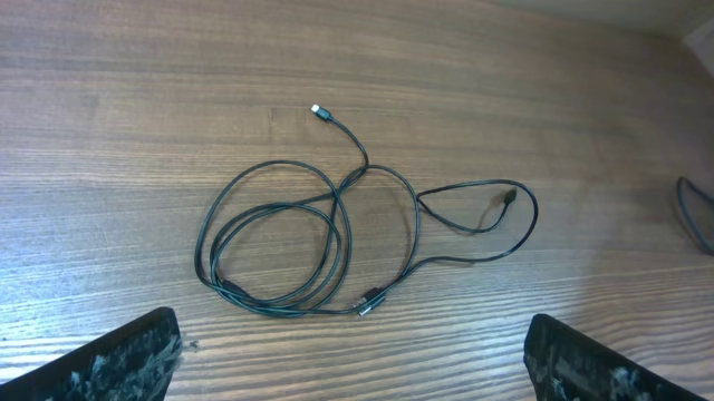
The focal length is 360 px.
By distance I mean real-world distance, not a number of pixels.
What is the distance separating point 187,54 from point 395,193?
0.901 ft

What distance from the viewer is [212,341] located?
27.7cm

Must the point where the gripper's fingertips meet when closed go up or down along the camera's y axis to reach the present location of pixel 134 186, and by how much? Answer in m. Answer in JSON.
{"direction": "up", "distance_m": 0.047}

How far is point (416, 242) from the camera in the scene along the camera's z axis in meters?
0.369

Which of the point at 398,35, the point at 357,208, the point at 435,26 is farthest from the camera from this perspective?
the point at 435,26

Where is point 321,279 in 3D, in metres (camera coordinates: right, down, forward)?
(-0.032, 0.069, 0.325)

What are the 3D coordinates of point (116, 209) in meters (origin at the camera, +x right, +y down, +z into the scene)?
(-0.202, 0.007, 0.300)

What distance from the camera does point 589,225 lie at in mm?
458

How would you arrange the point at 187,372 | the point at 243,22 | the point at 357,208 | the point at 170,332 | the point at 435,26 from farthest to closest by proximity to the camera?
the point at 435,26 → the point at 243,22 → the point at 357,208 → the point at 187,372 → the point at 170,332

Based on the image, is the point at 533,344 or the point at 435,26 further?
the point at 435,26

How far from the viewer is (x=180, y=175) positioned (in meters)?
0.330

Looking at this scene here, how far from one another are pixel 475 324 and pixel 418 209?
0.127 meters

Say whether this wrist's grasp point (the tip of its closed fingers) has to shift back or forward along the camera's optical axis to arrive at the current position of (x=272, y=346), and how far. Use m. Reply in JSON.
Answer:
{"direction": "forward", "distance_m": 0.193}

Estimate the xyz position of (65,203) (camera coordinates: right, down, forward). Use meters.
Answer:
(-0.238, 0.001, 0.291)

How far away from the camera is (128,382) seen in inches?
3.01

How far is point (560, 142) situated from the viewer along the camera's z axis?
51.8cm

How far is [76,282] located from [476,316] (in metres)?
0.342

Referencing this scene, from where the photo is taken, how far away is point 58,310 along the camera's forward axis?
0.845 feet

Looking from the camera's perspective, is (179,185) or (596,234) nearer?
(179,185)

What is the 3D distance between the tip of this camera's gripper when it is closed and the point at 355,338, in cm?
23.1

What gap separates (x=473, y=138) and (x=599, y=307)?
244 mm

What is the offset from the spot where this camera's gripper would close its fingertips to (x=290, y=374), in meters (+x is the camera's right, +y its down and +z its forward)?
(-0.052, 0.102, 0.188)

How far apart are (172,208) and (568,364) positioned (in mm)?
316

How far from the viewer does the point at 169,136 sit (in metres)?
0.345

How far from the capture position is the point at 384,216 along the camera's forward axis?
374 millimetres

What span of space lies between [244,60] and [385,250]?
0.269 metres

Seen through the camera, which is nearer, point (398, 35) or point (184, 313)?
point (184, 313)
